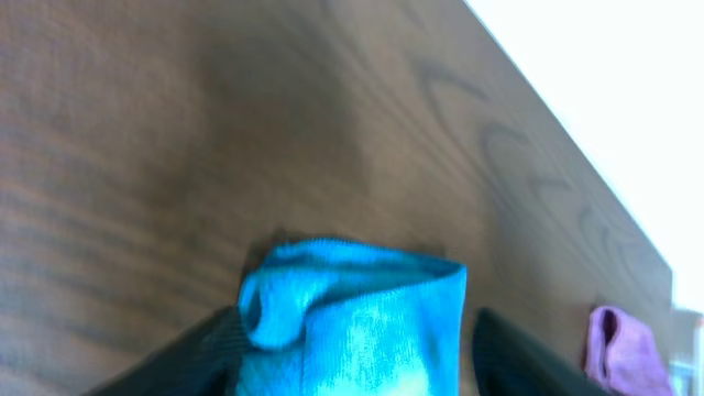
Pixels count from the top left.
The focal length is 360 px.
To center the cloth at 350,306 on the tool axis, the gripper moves 0.001 meters left and 0.057 meters down.
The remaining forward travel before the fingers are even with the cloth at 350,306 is 0.068 meters.
